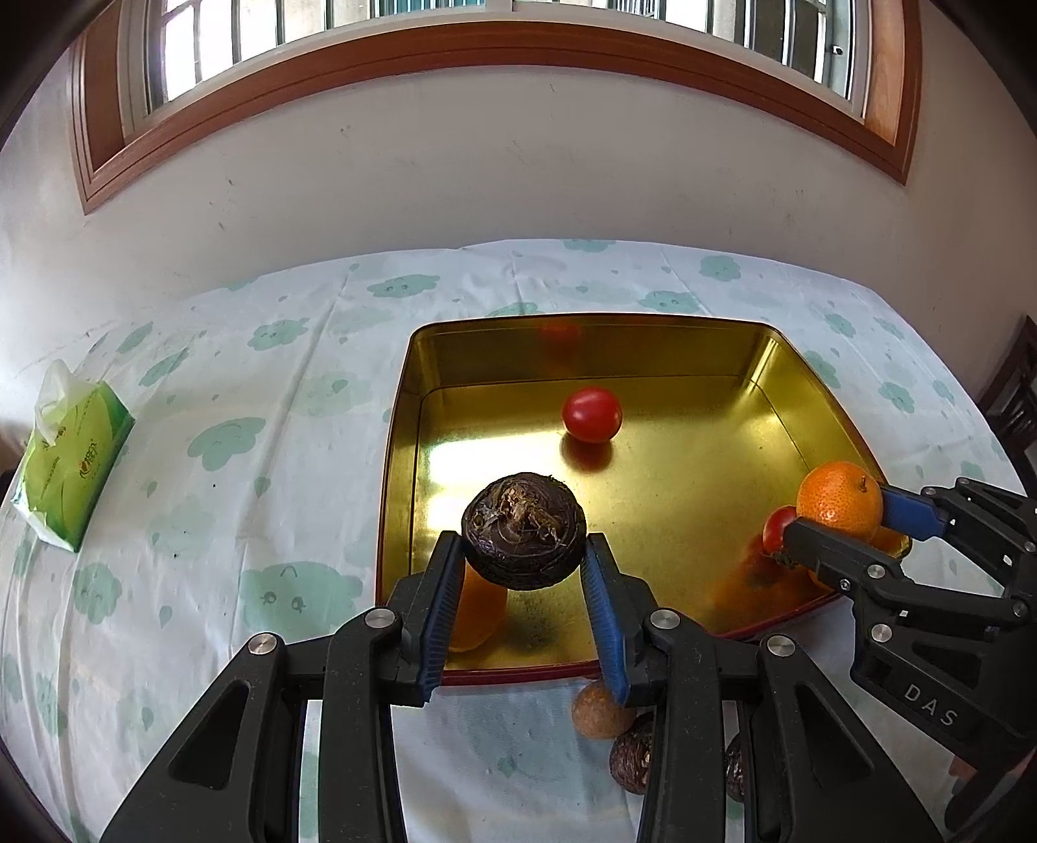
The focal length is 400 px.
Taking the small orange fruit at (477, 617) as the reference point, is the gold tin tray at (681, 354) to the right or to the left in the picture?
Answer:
right
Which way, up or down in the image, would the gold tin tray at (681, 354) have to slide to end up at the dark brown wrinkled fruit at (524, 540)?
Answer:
down
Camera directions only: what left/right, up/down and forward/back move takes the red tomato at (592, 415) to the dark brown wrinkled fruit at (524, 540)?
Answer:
0.036 m to the left; 0.040 m down; 0.094 m back
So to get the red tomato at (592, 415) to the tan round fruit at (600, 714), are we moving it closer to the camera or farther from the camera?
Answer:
closer
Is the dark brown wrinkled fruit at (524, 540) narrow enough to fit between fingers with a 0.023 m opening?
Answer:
no
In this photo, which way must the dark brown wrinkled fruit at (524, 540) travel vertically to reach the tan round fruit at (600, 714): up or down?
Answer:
down
